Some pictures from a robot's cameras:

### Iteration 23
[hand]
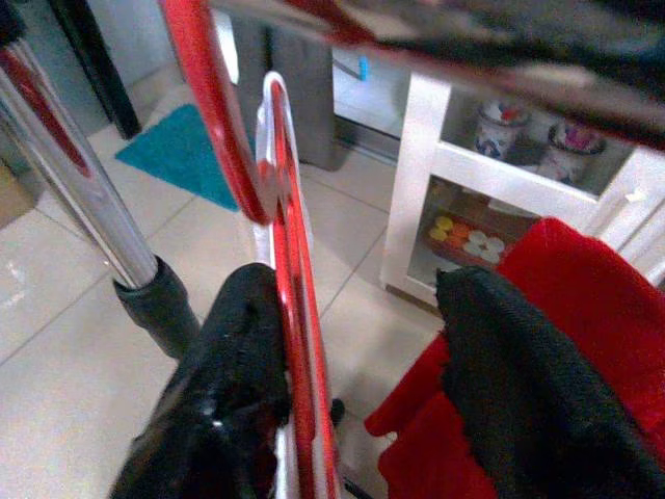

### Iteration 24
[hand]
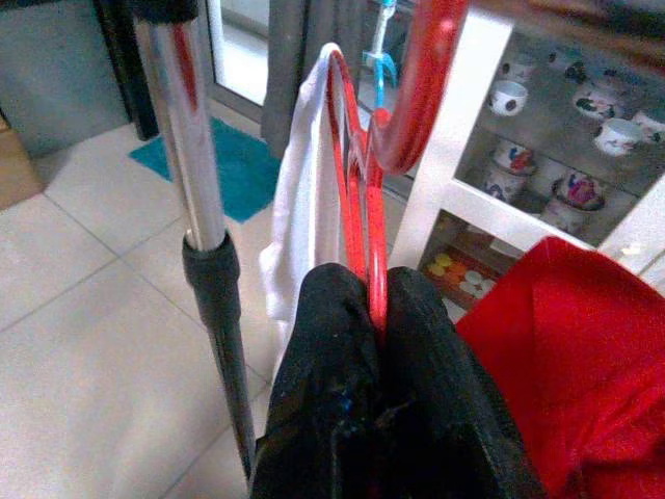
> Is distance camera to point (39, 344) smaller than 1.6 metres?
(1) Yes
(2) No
1
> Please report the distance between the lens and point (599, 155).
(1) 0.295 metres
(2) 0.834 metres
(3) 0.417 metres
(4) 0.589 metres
4
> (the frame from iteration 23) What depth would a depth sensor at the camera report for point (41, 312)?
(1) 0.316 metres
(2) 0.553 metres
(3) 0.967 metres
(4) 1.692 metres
3
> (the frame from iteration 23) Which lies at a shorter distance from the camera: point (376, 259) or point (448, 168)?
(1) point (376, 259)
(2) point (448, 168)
2
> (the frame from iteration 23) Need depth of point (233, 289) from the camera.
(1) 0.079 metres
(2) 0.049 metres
1
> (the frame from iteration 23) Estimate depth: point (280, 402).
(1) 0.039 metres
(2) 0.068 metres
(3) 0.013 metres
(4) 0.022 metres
2
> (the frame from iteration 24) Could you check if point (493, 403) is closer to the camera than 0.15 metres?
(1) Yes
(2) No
1
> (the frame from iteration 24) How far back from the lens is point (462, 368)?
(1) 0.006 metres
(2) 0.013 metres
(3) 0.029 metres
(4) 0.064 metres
4
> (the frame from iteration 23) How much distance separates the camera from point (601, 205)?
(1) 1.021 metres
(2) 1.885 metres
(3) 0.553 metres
3
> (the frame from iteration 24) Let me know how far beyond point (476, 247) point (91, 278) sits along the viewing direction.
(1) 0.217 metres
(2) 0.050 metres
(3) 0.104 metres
1
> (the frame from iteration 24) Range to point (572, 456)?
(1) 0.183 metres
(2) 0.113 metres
1
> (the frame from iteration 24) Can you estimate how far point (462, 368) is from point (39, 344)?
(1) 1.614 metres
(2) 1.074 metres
2
